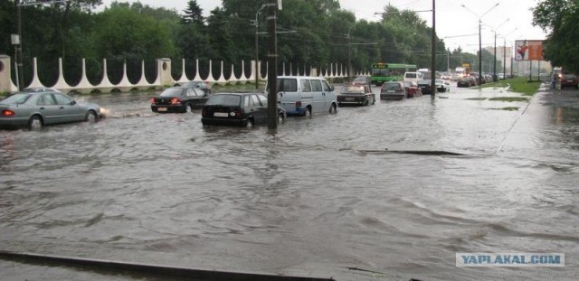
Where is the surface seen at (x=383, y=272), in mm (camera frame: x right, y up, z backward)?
(880, -1241, -5531)

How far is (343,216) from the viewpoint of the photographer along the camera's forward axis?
789 centimetres

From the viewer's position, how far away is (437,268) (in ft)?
18.7

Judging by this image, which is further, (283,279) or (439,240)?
(439,240)

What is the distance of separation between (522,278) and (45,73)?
49.9 m

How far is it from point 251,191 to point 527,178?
5.11 meters

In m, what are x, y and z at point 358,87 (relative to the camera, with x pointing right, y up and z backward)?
(4.22, 3.25, -35.88)

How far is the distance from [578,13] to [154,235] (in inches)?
2062

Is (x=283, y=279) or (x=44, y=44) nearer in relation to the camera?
(x=283, y=279)

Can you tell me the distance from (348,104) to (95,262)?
2966cm

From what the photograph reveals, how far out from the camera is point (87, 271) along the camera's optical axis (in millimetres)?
5734

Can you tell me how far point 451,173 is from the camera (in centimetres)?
1131

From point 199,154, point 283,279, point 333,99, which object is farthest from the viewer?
point 333,99

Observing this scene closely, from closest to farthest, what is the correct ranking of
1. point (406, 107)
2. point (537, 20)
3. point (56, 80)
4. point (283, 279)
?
1. point (283, 279)
2. point (406, 107)
3. point (56, 80)
4. point (537, 20)

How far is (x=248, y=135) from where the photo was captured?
18.6 m

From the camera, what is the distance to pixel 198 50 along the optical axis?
7631 cm

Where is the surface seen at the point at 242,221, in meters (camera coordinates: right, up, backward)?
(-0.60, -1.05, -7.63)

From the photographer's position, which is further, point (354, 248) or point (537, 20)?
point (537, 20)

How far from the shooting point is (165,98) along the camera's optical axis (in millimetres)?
28125

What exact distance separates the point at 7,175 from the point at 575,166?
36.9ft

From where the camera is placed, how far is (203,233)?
709 centimetres

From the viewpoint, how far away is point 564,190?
9609 mm

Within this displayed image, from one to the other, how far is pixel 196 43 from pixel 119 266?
72247 mm
